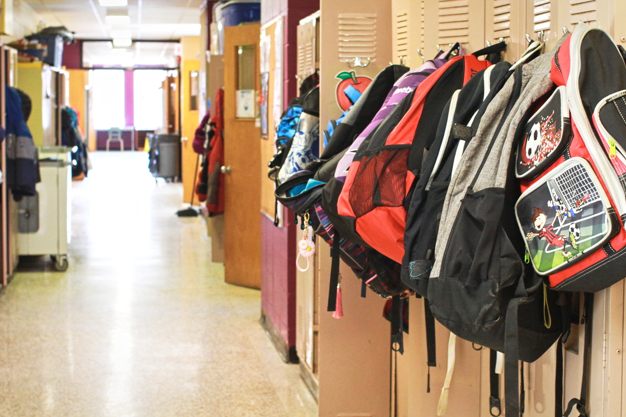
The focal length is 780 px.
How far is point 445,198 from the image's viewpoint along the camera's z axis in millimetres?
1685

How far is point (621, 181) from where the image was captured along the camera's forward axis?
1.30 m

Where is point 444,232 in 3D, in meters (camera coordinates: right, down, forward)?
(0.28, 0.05, 1.64)

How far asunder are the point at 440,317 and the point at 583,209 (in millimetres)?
412

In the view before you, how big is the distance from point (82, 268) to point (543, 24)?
594 centimetres

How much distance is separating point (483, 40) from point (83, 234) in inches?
294

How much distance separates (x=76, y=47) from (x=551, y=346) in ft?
58.6

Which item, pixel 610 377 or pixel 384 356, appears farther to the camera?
pixel 384 356

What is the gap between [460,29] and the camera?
2.20 m

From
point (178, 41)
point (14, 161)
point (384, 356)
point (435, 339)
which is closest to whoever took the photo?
point (435, 339)

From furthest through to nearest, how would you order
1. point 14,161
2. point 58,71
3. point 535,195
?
point 58,71
point 14,161
point 535,195

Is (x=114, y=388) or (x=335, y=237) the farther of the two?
(x=114, y=388)

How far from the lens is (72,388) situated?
4073mm

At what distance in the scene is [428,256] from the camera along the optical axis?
170 cm

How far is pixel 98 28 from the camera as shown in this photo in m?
14.7

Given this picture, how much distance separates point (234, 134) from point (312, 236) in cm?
333

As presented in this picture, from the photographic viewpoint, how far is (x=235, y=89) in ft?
20.4

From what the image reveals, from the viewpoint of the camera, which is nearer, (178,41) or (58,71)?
(58,71)

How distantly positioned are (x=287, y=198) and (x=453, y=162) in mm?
962

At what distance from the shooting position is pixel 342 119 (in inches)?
94.2

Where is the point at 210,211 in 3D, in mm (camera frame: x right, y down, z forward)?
(-848, 25, 6482)

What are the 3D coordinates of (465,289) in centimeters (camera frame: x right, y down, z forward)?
(30, 16, 156)

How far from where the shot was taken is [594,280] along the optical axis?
4.51ft
